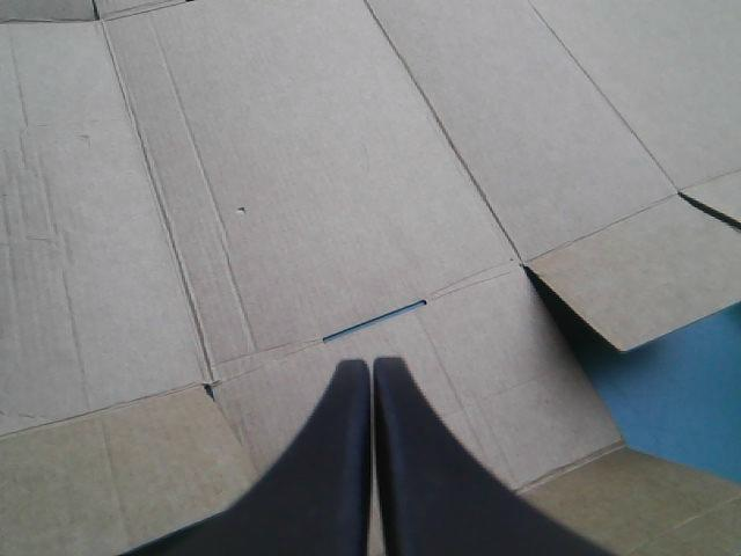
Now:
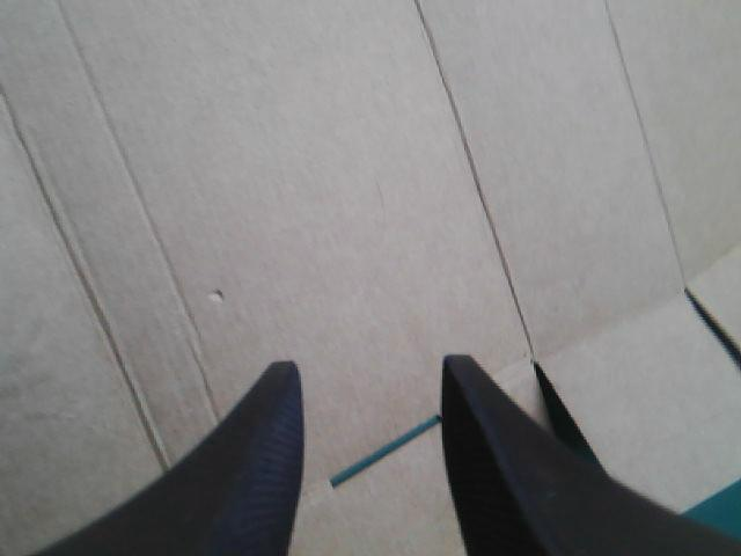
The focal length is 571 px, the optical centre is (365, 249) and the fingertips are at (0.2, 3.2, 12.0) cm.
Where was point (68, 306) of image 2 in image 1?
[147, 211]
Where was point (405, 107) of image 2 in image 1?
[385, 101]
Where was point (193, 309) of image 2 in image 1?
[224, 218]
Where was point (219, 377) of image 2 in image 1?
[238, 259]
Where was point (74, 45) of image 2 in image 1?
[164, 59]
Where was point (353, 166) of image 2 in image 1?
[344, 135]
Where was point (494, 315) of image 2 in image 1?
[475, 228]
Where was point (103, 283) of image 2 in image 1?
[170, 202]
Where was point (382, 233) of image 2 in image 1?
[367, 173]
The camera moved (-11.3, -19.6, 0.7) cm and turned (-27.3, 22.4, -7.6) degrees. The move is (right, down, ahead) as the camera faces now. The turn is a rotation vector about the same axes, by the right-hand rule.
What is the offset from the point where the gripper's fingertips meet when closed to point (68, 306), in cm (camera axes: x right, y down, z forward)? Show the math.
Same point in image 1: (147, 211)
Lens distortion: small
Without the rotation = (147, 211) rotated by (27.3, -22.4, 7.6) degrees = (-236, -237)
Shift in y = -237 - 306 = -543 px
Pixels from centre = -237 - 249 = -486 px
Depth = (focal length * move down - pixels from centre * move ahead) / shift = (571 * (-19.6) - (-486) * 0.7) / (-543) = (-11191.6 - (-340.2)) / (-543) = -10851.4 / (-543) = 20.0 cm
Right of the camera ≈ -10.2 cm
Down from the camera ≈ 2.0 cm
From the fingertips = (right, down, depth) - fingertips = (-10.2, 2.0, 20.0) - (0.2, 3.2, 12.0) = (-10.4, -1.2, 8.0) cm
If I closed now, would that point be between the fingertips? no
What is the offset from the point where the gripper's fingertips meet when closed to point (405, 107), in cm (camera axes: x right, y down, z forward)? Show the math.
Same point in image 1: (385, 101)
Lens distortion: small
Without the rotation = (385, 101) rotated by (27.3, -22.4, 7.6) degrees = (169, -304)
Shift in y = -304 - 107 = -411 px
Pixels from centre = -304 - 249 = -553 px
Depth = (focal length * move down - pixels from centre * move ahead) / shift = (571 * (-19.6) - (-553) * 0.7) / (-411) = (-11191.6 - (-387.1)) / (-411) = -10804.5 / (-411) = 26.3 cm
Right of the camera = (x - centre x) * depth / focal length = (405 - 365) * 26.3 / 571 = 1.8 cm
Down from the camera = (y - centre y) * depth / focal length = (107 - 249) * 26.3 / 571 = -6.5 cm
From the fingertips = (right, down, depth) - fingertips = (1.8, -6.5, 26.3) - (0.2, 3.2, 12.0) = (1.6, -9.7, 14.3) cm
If I closed now, would that point be between the fingertips? no
